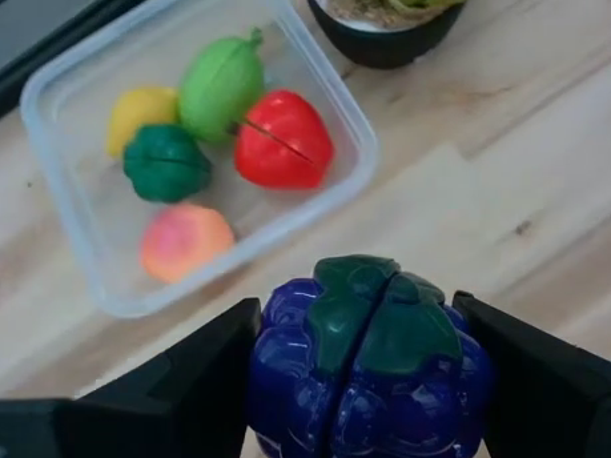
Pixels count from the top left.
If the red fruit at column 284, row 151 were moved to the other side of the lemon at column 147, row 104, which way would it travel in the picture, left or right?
left
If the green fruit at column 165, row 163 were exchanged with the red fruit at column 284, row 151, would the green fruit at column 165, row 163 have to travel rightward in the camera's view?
yes
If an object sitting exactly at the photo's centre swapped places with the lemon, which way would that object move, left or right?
left
